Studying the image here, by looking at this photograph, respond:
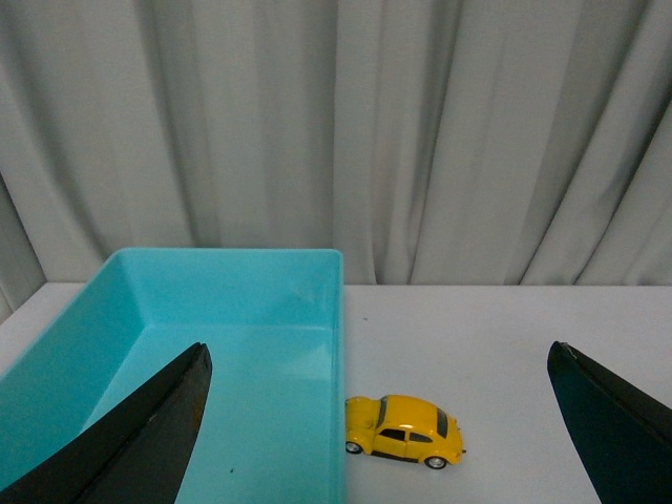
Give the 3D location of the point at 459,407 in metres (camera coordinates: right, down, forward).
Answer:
(0.119, 0.144, 0.401)

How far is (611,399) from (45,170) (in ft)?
1.82

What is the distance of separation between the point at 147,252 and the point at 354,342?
0.25m

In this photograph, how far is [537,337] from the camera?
488 mm

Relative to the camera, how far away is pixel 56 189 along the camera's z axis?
0.48 metres

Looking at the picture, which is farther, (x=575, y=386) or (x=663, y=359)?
(x=663, y=359)

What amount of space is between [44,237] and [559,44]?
627 millimetres

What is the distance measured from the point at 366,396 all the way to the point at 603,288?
38.4cm

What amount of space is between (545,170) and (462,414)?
29.0 cm

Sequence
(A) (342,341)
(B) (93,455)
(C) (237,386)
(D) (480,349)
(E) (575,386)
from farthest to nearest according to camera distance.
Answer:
(D) (480,349)
(C) (237,386)
(A) (342,341)
(E) (575,386)
(B) (93,455)

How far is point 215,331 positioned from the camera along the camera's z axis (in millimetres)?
483

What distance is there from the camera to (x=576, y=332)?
0.50 m

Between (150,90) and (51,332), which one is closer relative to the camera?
(51,332)

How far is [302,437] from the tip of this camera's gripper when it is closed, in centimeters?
29.8

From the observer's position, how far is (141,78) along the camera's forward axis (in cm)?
40.7

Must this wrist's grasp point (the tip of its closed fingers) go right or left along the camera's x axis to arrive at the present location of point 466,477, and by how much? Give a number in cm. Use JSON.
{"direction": "right", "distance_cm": 9.9}

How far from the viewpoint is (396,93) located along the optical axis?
423mm

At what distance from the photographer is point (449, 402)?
0.41 meters

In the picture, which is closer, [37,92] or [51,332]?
[51,332]

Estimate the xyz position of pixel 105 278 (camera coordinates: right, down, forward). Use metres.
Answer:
(-0.231, 0.021, 0.418)

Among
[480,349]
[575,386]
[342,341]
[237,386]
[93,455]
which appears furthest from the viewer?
[480,349]

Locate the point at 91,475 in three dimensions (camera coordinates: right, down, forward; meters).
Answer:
(-0.036, 0.032, 0.061)

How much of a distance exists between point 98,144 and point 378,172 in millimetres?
316

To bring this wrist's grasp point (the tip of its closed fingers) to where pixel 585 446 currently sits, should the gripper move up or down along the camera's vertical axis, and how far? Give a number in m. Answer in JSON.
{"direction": "down", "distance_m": 0.019}

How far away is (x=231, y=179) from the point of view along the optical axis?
473 millimetres

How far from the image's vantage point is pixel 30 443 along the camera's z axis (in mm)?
311

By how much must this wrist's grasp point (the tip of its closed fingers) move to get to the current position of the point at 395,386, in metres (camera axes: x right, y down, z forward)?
(0.051, 0.109, 0.322)
